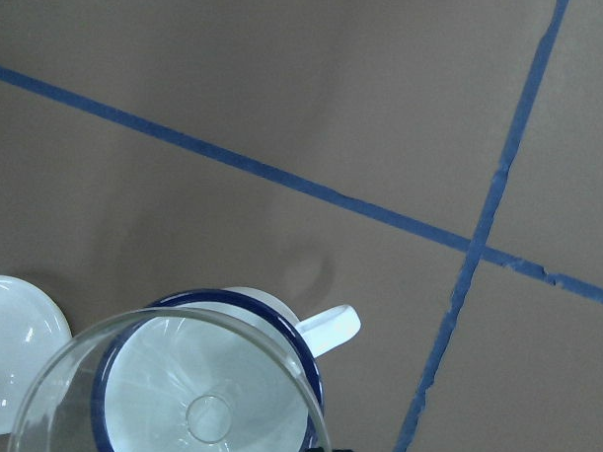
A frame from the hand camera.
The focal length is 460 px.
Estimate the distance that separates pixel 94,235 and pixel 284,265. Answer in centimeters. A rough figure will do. 14 cm
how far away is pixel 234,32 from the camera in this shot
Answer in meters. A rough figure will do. 0.33 m
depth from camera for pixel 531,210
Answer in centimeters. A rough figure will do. 31 cm
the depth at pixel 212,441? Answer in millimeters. 218 mm
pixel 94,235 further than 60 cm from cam no
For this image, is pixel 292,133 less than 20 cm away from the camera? no
